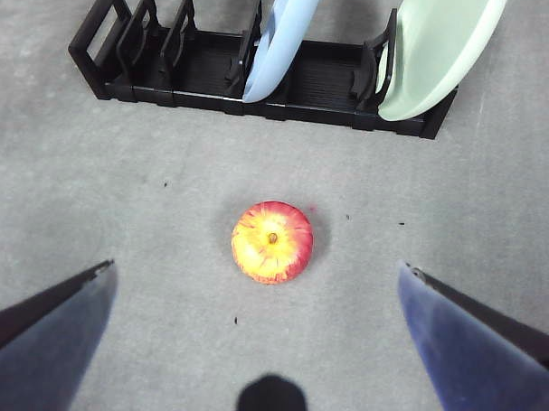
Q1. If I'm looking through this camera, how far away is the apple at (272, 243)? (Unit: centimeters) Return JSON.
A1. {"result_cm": 34.0}

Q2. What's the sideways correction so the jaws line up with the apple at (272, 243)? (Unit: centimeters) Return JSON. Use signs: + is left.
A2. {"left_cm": -0.5}

